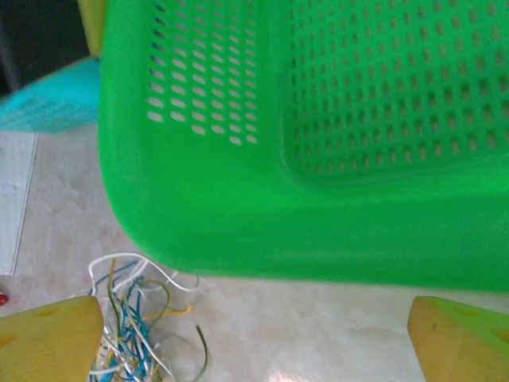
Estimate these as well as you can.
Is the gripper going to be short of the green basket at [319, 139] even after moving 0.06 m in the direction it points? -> yes
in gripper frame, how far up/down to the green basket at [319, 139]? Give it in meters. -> 0.024 m up
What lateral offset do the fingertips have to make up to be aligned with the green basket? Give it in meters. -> 0.036 m to the right
